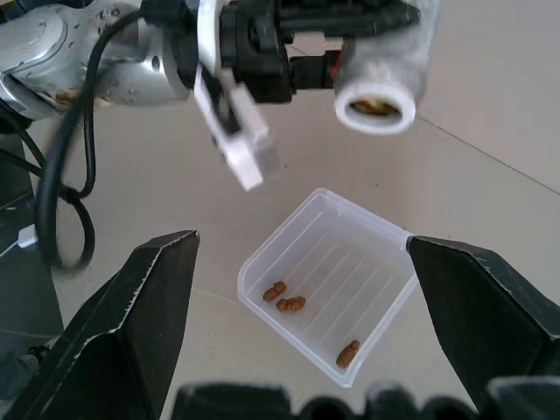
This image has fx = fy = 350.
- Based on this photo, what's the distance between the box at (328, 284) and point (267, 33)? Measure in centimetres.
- 19.4 centimetres
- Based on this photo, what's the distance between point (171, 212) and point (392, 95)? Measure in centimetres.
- 26.3 centimetres
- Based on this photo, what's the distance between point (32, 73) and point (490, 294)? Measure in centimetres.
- 24.4 centimetres
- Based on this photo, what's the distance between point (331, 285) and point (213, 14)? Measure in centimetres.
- 20.8 centimetres
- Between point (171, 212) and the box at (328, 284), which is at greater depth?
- point (171, 212)
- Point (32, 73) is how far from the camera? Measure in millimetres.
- 198 millimetres
